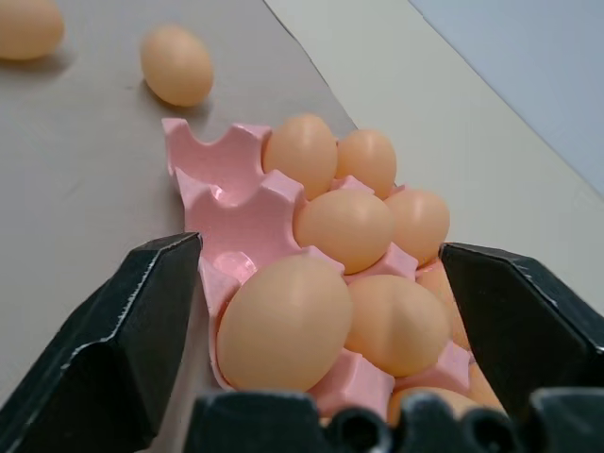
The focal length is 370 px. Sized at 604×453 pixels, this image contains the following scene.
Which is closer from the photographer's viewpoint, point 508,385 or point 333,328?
point 508,385

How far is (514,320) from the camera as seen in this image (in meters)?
0.070

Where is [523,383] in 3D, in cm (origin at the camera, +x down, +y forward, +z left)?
(3.0, 6.9, -4.2)

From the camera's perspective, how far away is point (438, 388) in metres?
0.125

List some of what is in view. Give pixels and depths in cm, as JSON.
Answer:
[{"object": "egg", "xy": [285, 322], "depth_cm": 11.1}]

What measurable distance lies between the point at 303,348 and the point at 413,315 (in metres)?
0.049

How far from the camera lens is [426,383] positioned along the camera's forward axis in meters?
0.135

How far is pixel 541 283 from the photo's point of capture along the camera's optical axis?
0.220ft

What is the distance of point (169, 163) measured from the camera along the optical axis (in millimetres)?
165

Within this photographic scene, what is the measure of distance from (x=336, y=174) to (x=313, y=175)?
0.080ft

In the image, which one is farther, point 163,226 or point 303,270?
point 163,226

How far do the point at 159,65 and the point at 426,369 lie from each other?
7.51 inches

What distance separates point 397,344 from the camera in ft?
0.435

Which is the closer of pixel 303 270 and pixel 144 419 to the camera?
pixel 144 419

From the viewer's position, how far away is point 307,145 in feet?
0.618

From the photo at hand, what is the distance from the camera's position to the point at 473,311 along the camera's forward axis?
8.6 centimetres

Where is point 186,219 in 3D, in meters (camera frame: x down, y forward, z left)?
(-0.003, 0.145, 0.044)
